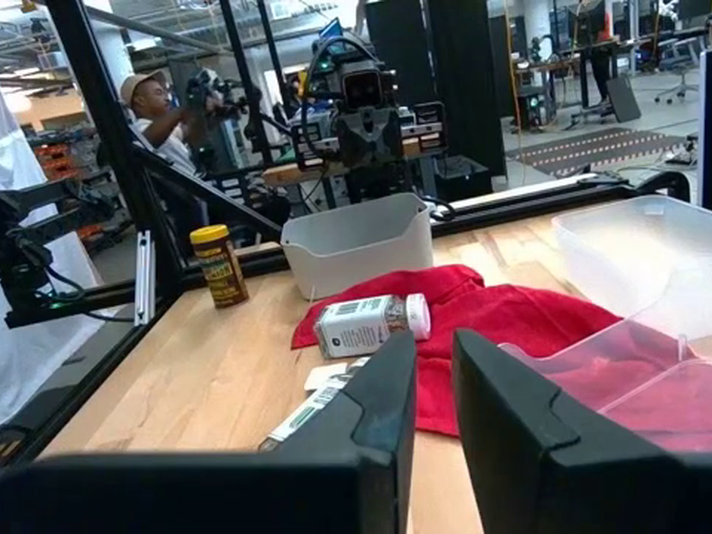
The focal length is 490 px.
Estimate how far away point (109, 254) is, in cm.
381.6
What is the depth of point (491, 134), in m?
3.252
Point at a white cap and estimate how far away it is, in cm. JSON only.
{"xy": [417, 310], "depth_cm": 44.6}
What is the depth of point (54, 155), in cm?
363.3
